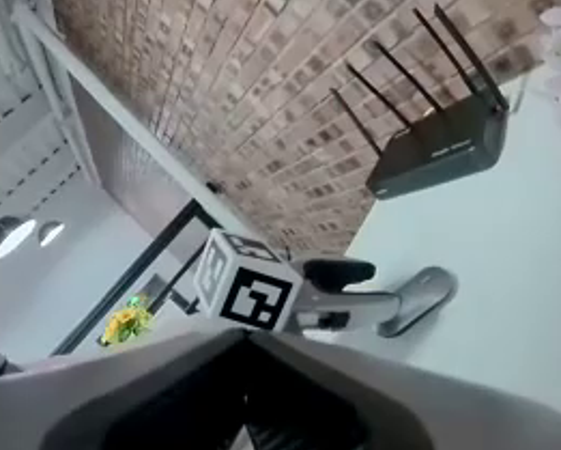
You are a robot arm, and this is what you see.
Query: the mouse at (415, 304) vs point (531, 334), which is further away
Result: mouse at (415, 304)
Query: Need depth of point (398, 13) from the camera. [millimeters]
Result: 537
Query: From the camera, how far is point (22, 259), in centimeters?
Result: 401.2
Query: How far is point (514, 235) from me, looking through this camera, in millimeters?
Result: 323
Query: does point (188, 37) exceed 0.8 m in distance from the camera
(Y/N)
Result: Y
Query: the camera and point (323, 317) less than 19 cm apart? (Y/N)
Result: N
